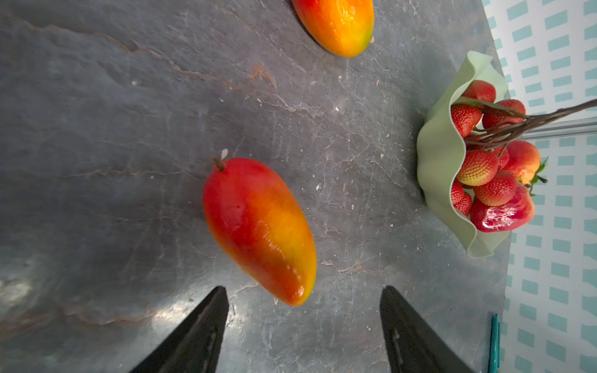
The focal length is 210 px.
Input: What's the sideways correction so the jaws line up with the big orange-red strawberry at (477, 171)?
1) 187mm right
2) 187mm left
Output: 1
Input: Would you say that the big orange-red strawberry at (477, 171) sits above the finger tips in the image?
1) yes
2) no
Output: 1
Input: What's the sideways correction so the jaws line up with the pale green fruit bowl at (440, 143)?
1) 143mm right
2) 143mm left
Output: 1
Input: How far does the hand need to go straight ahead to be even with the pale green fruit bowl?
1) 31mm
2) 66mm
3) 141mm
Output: 3
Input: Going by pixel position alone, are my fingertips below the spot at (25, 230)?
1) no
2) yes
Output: 2
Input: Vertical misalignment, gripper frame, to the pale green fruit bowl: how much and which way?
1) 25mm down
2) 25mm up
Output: 2
